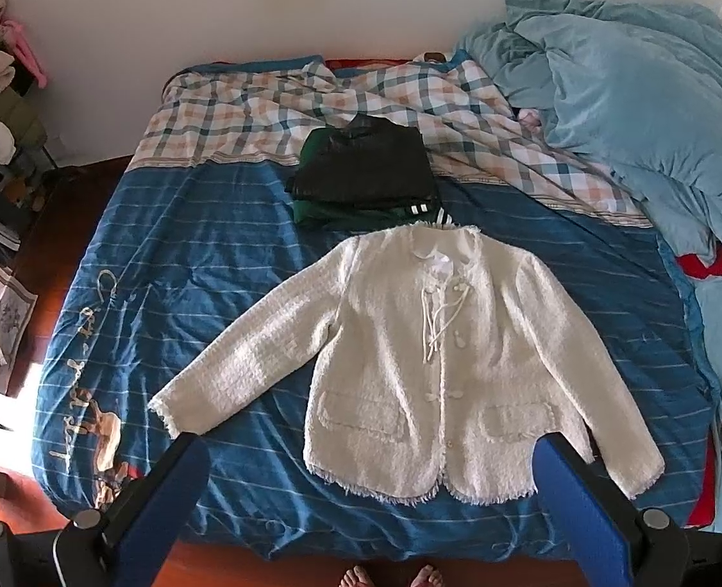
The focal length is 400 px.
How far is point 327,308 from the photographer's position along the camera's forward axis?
624 mm

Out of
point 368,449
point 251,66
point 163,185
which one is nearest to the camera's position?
point 368,449

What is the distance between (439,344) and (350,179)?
1.063 feet

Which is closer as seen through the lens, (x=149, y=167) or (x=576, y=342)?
(x=576, y=342)

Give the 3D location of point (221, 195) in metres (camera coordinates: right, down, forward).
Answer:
(-0.294, -0.208, 0.796)

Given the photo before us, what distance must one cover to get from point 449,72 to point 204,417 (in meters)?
0.945

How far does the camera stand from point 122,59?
111.3 cm

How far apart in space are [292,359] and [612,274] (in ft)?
1.987

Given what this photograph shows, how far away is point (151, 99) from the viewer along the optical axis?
1.305 metres

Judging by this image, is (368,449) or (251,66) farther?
(251,66)

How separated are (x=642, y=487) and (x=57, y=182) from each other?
2.465 m

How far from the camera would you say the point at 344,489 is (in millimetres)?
484

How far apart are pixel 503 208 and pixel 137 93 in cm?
143.0

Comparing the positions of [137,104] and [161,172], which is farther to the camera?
[137,104]

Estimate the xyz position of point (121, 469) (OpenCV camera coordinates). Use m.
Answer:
(-0.387, 0.276, 0.513)

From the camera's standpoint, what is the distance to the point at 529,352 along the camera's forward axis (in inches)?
23.06

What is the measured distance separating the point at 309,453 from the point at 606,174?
2.619 feet

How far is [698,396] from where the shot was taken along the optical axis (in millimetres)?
516

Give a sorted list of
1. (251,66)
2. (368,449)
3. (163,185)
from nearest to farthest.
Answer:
(368,449) → (163,185) → (251,66)

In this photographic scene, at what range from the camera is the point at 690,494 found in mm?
430

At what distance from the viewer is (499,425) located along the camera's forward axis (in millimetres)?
526

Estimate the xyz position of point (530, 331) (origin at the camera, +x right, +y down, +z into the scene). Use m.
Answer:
(0.269, 0.058, 0.595)

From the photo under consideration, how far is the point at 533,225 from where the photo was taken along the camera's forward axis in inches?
28.24
